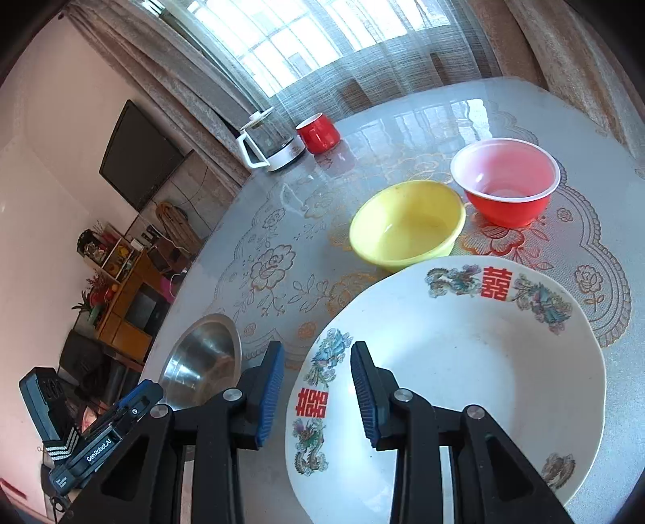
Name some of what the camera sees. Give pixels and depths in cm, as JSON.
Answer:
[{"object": "white plate", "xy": [464, 363], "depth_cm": 13.6}]

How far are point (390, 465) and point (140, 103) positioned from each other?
5.949 ft

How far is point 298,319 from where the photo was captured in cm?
27.4

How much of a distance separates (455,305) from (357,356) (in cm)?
8.8

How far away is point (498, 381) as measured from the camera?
116 mm

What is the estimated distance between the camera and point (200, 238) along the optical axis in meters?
1.859

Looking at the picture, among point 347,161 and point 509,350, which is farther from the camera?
point 347,161

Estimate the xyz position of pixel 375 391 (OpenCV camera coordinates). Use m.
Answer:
(0.021, 0.040, 0.082)

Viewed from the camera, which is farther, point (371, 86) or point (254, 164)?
point (371, 86)

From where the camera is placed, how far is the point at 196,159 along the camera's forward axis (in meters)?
1.293

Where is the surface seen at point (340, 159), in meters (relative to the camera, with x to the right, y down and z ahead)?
(0.049, -0.257, 0.478)

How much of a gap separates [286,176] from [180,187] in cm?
136.0

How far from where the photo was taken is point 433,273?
0.161 m

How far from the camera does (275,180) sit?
0.622 m

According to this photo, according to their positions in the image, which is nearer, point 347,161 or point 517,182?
point 517,182

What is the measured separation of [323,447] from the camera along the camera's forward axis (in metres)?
0.133

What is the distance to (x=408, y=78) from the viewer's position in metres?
0.656

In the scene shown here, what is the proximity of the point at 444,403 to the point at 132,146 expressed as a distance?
2001 mm
